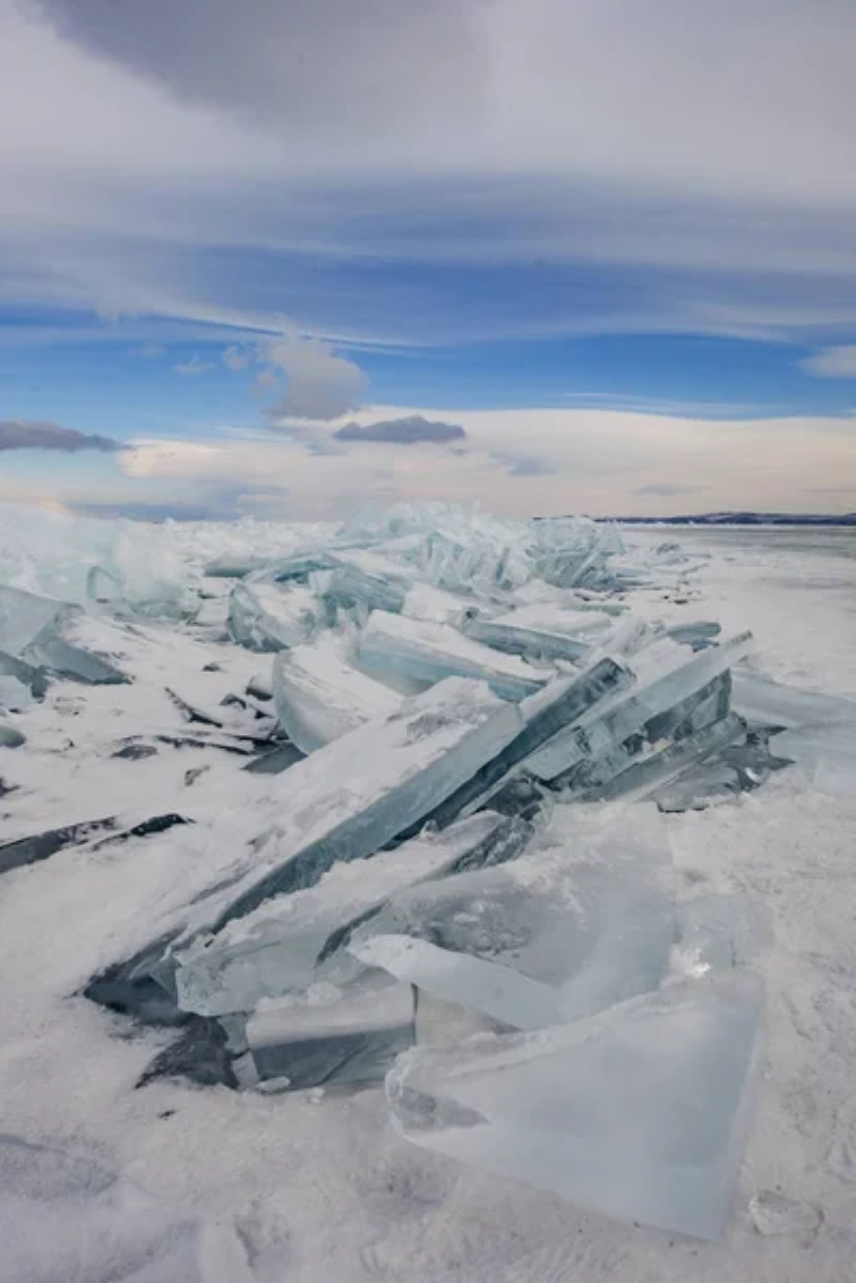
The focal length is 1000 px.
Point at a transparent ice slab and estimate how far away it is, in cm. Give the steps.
Pixel: (330, 820)
Edges: (95, 999), (493, 696)
Apparent size = √((493 − 95)² + (999 − 696)²) = 500 px
Physical size ≈ 144.9 cm
Distance = focal length × physical size ÷ apparent size = 1000 × 144.9 ÷ 500 = 289.8 cm
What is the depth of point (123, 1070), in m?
2.108
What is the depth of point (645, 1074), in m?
1.827
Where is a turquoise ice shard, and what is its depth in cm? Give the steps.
Pixel: (602, 1104)
Edges: (396, 1117), (747, 1095)
Apparent size = √((747 − 396)² + (1117 − 1095)²) = 352 px
Physical size ≈ 62.8 cm
Distance = focal length × physical size ÷ apparent size = 1000 × 62.8 ÷ 352 = 178.4 cm
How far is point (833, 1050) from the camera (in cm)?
208.0
